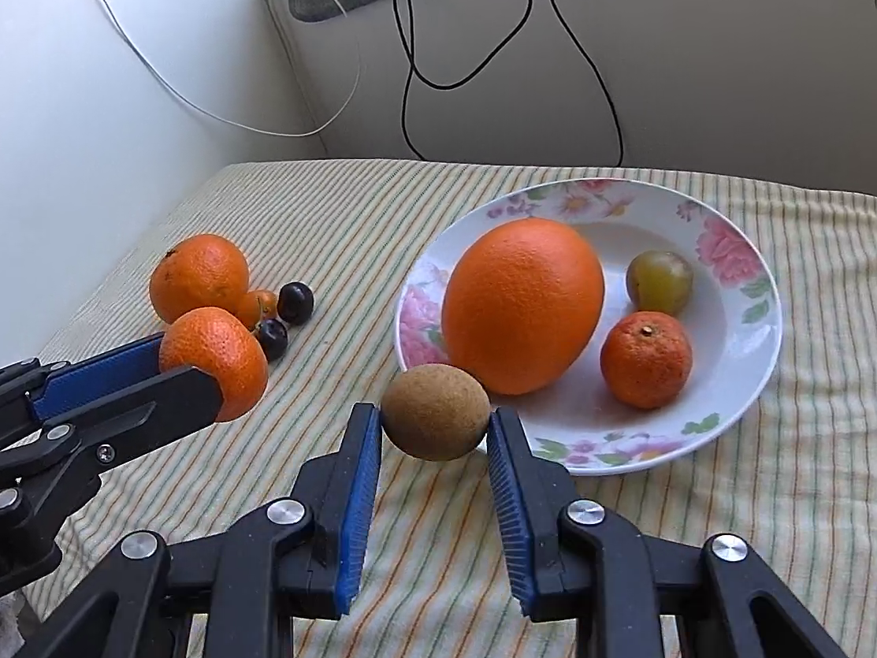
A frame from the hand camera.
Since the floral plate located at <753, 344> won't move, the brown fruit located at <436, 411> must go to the right in the image to meet it.
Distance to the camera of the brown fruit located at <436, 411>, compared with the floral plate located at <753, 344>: closer.
